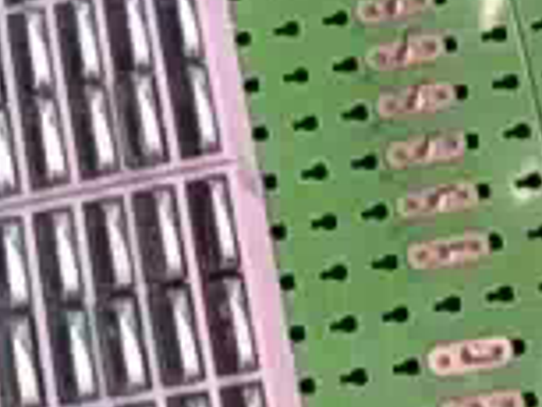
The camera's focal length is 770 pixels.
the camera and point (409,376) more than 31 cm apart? yes
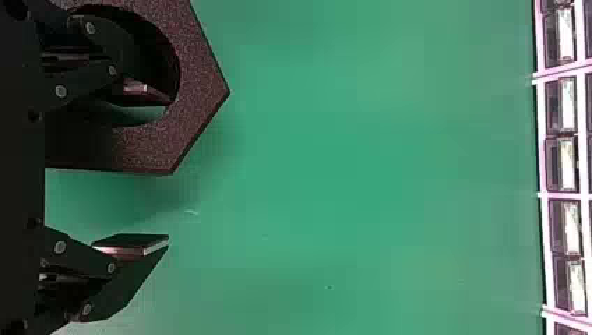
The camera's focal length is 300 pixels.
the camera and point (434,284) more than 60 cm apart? no
